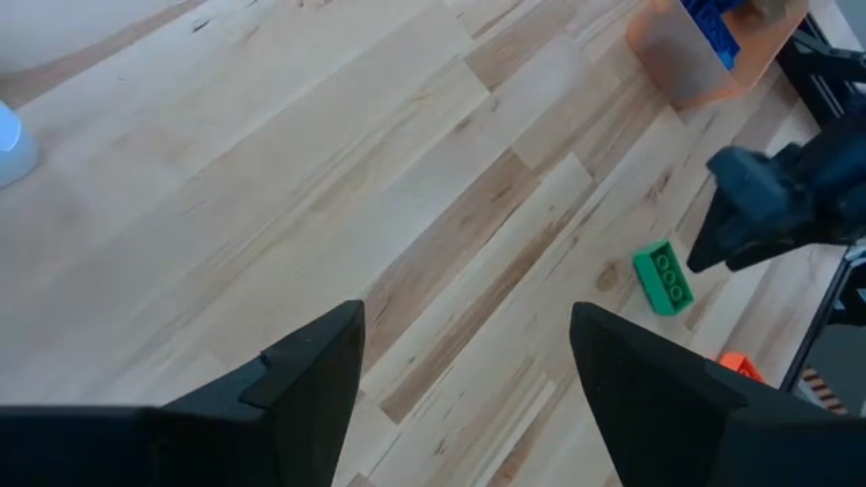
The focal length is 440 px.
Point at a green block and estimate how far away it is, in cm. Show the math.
Pixel: (656, 264)
Edges: (649, 247), (678, 313)
Size in the image = √((678 − 649)² + (313 − 247)²) = 72 px
True size ≈ 6.9 cm
Depth = focal length × true size ÷ size in the image = 440 × 6.9 ÷ 72 = 42.2 cm
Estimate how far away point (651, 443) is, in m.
0.075
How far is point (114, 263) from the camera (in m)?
0.266
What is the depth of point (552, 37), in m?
0.417
